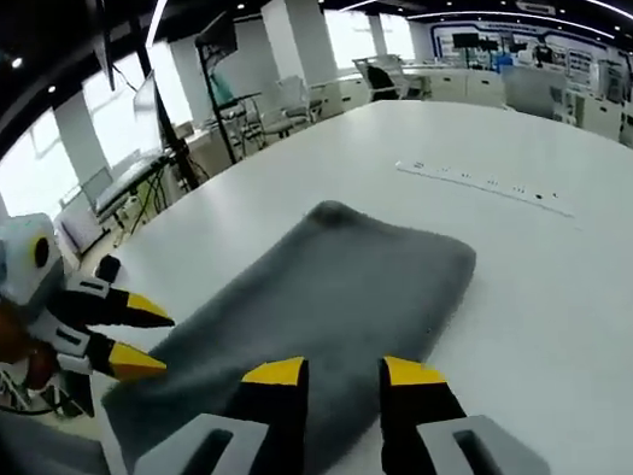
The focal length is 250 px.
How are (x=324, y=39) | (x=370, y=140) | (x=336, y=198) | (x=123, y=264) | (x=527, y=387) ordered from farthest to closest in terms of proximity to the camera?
(x=324, y=39) > (x=370, y=140) > (x=123, y=264) > (x=336, y=198) > (x=527, y=387)

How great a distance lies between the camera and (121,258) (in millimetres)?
448

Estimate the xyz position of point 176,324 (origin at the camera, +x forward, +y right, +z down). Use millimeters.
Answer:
(247, -162, 97)

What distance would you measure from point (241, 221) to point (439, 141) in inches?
16.15

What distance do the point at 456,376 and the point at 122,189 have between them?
75.6 cm

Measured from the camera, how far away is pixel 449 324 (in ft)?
0.55

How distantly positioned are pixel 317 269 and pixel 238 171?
48.0 centimetres

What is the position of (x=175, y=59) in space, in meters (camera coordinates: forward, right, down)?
(3.182, -2.586, -3.158)

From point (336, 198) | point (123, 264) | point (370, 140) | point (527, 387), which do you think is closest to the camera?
point (527, 387)

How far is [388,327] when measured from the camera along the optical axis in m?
0.16

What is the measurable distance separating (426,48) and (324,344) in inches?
305.06

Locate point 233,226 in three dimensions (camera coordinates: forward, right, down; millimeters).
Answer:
(387, -131, -19)

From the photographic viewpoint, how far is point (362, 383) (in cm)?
13.3

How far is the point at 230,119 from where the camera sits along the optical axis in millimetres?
2011

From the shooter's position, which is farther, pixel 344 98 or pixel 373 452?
pixel 344 98

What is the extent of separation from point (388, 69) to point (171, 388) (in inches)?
111.45

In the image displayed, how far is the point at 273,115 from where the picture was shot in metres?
3.14

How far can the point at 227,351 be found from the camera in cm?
17.8

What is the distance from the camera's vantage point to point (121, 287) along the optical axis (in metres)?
0.35

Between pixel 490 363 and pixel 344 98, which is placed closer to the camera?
pixel 490 363

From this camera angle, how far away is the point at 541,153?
33.2 cm

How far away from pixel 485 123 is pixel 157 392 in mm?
792

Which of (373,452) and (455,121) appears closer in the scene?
(373,452)
